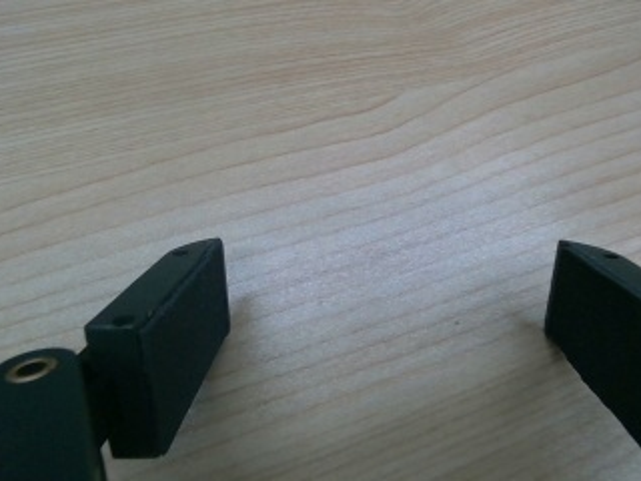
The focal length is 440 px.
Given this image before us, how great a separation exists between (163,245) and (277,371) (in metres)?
0.045

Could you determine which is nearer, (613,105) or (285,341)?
(285,341)

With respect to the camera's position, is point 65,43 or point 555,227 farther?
point 65,43

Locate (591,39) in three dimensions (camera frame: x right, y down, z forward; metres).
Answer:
(0.095, -0.070, 0.145)

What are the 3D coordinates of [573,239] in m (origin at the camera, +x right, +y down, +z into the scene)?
(0.067, 0.000, 0.110)

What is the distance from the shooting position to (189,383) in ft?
0.240

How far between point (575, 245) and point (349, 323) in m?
0.051

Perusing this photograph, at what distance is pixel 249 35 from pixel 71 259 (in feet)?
0.305

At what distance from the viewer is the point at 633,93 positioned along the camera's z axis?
0.436ft

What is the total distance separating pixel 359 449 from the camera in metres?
0.090

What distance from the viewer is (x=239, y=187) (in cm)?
12.1

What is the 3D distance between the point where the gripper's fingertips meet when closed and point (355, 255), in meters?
0.009

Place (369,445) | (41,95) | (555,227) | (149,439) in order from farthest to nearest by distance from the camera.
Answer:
(41,95) > (555,227) > (369,445) > (149,439)

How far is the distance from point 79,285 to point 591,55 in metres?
0.172

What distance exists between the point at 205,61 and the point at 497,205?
10.4 cm

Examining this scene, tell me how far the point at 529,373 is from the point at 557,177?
0.188 feet

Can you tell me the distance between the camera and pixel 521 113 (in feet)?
0.428

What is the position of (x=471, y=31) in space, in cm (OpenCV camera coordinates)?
(5.3, -7.4, 14.9)

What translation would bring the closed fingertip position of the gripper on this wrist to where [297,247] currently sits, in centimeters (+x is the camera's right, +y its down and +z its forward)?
(-2.3, -0.5, 0.0)

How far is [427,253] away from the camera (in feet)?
0.361

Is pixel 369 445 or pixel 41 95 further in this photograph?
pixel 41 95

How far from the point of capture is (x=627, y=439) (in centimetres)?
8.8

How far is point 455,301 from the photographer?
104 millimetres

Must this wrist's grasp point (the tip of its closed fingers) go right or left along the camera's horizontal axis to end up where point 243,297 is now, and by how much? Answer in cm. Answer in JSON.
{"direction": "left", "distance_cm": 3.6}

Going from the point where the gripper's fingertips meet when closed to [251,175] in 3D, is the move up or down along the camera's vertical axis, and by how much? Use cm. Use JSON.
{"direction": "up", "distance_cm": 2.5}

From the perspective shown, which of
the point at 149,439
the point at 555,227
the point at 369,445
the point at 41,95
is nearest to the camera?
the point at 149,439

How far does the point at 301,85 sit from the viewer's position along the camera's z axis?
0.139 meters
